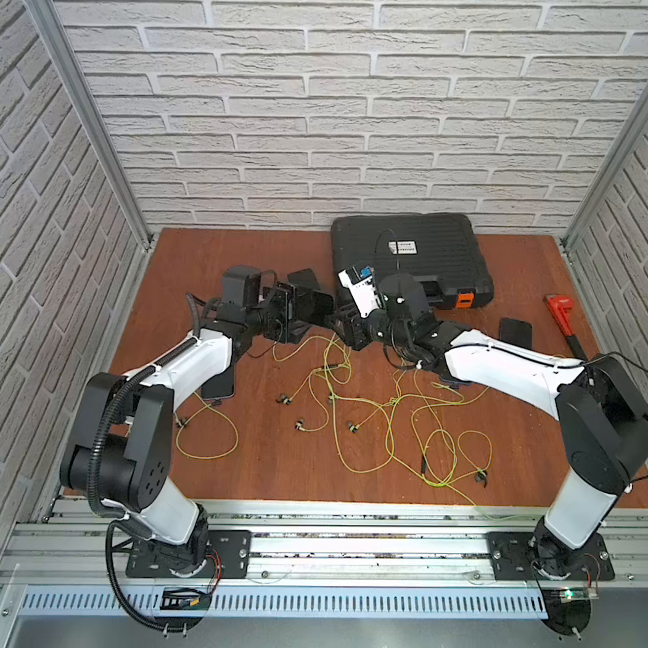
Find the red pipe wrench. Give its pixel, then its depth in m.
(560, 304), 1.077 m
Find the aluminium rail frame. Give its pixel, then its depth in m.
(451, 542), 0.788 m
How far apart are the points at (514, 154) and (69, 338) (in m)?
1.085
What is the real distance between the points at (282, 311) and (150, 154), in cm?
56.5
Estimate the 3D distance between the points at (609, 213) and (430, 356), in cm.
75.6
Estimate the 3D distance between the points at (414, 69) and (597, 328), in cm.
76.0
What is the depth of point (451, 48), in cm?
88.0
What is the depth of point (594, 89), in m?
0.948
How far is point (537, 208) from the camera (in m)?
1.197
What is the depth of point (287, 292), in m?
0.833
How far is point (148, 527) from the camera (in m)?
0.559
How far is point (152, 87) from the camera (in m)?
0.945
